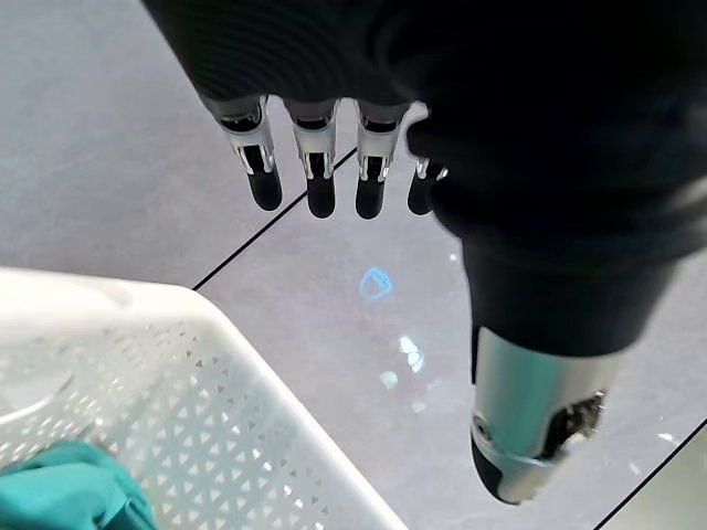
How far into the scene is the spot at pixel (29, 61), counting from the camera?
~455 mm.
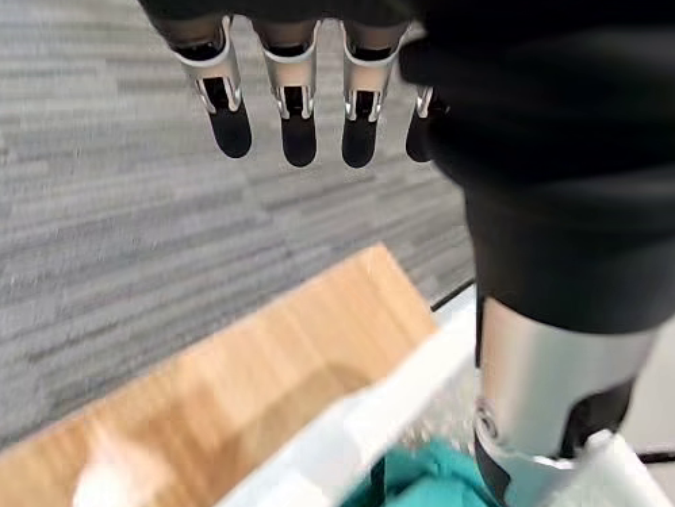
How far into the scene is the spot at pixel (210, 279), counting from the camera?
~735 mm.
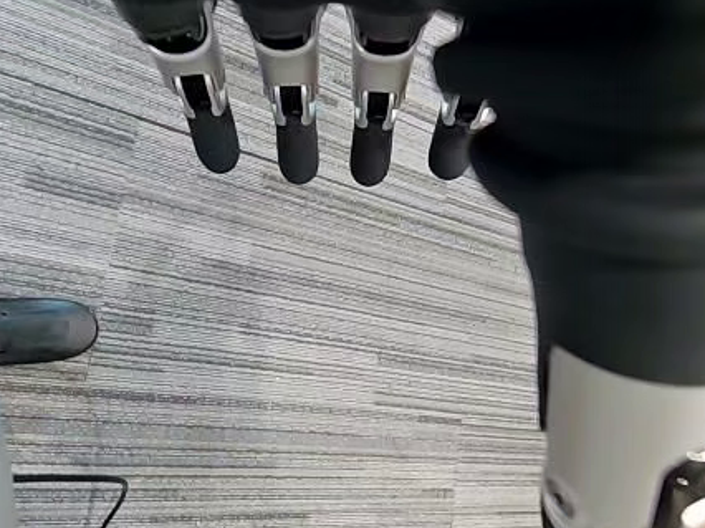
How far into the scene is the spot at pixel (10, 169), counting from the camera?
~557 mm.
